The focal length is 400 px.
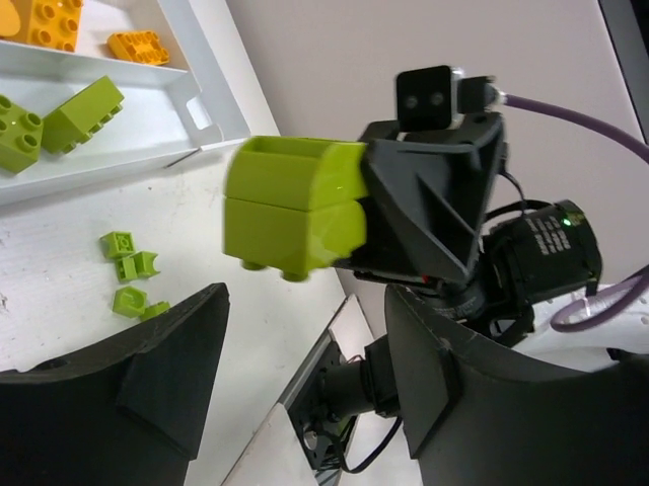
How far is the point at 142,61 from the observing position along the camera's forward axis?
1.135ft

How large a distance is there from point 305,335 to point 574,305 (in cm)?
31.3

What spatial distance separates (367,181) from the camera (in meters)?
0.14

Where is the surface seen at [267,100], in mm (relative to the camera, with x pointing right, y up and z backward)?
(-114, 284, -758)

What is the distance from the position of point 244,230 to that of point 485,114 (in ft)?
0.55

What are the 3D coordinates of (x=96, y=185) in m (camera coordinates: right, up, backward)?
(-0.168, 0.046, -0.287)

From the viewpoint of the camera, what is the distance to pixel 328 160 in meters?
0.12

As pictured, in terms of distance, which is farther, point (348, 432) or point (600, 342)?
point (348, 432)

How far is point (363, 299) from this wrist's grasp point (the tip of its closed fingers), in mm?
653

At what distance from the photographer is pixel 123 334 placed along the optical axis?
0.10m

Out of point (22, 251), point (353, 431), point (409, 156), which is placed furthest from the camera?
point (353, 431)

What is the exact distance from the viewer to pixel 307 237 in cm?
11.3

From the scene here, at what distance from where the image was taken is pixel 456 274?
7.16 inches

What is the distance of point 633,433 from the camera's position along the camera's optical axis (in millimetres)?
38

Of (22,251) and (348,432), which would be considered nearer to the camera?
(22,251)

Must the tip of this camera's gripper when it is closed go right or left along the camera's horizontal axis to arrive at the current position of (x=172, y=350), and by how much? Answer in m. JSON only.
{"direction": "left", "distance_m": 0.031}

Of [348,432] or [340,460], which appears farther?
[348,432]

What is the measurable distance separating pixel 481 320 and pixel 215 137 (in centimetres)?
31.1

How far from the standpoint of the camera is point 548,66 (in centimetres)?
63.7

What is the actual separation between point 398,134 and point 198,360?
0.632 feet

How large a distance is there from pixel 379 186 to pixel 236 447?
27.9 cm

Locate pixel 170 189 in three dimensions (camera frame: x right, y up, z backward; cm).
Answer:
(-14.4, 5.5, -36.7)

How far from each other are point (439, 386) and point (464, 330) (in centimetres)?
1.8

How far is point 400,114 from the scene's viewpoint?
27.9 centimetres

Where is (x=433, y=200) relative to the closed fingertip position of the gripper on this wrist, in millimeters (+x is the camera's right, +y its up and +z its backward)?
(54, 38, -29)

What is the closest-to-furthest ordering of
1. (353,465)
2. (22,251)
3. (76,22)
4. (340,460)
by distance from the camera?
(22,251)
(76,22)
(340,460)
(353,465)

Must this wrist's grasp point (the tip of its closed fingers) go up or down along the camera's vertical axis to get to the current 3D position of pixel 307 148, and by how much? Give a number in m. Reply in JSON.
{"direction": "up", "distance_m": 0.046}
